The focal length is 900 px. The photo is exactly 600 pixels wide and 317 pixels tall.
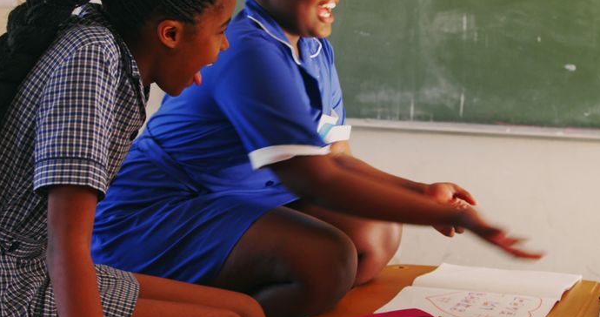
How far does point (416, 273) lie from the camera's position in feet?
6.78

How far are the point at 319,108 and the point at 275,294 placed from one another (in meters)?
0.44

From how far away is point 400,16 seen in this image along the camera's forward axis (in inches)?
120

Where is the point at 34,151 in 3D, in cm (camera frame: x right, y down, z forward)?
(-37, -1, 124)

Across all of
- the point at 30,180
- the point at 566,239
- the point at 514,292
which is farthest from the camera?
the point at 566,239

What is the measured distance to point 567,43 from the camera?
2.85 metres

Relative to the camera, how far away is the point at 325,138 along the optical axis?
2126mm

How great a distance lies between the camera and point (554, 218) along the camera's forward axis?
116 inches

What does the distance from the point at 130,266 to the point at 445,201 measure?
676 mm

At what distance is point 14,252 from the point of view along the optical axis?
4.36 feet

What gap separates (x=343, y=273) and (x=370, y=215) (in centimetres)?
16

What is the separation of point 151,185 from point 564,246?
1545mm

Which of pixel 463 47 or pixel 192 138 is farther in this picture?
pixel 463 47

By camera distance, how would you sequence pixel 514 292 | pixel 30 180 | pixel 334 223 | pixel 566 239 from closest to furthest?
pixel 30 180 < pixel 514 292 < pixel 334 223 < pixel 566 239

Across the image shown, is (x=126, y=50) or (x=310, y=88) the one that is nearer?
(x=126, y=50)

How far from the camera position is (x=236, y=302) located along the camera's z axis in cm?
165

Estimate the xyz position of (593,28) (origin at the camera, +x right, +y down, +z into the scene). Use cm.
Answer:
(92, -41, 281)

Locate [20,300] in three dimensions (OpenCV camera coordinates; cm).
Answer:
(-41, 21, 132)

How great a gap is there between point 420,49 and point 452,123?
0.89 feet

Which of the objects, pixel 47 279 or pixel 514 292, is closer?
pixel 47 279

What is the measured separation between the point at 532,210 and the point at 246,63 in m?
1.49

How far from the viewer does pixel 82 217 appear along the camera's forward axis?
3.90 feet

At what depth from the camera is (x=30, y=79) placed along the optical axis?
1268 millimetres
